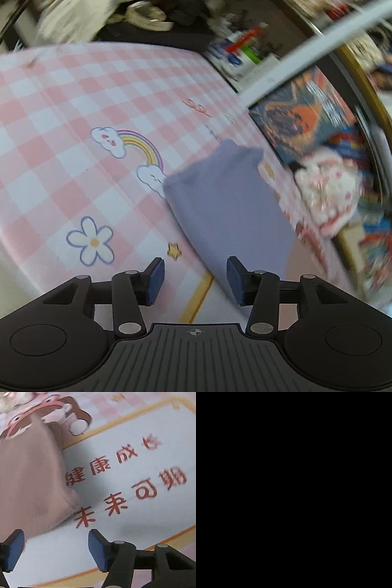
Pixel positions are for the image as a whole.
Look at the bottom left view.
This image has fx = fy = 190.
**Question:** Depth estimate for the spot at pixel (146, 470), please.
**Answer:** I'd say 22.7 cm.

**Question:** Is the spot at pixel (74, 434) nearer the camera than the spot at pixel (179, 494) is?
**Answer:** no

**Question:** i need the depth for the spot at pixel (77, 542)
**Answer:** The spot at pixel (77, 542) sits about 20.0 cm away.

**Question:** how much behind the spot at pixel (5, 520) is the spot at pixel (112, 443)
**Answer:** Roughly 4.9 cm farther from the camera.

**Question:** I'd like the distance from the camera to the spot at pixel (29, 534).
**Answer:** Roughly 20.7 cm from the viewpoint.

